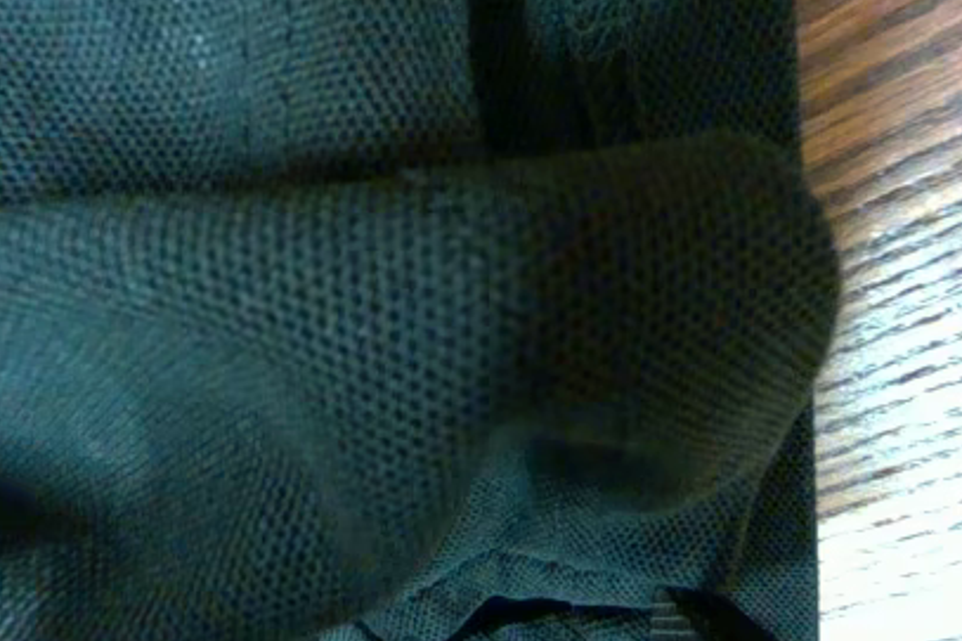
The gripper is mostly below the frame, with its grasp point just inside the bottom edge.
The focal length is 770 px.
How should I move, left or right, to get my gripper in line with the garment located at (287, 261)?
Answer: left
